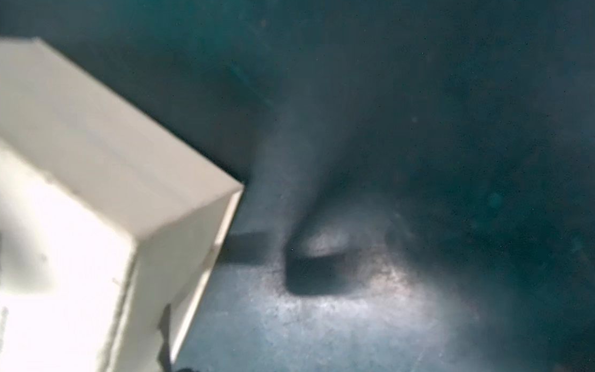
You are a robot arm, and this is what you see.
How much distance separates the camera from point 94,122 in centimeters? -> about 10.6 centimetres
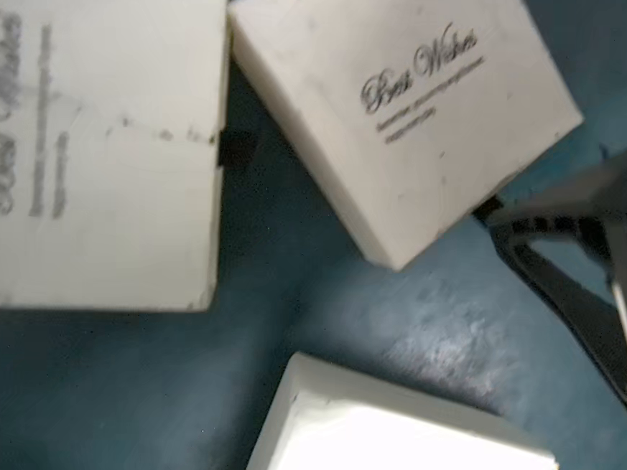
How much distance separates the camera from point 406,295 in centimeters? -> about 16.8 centimetres
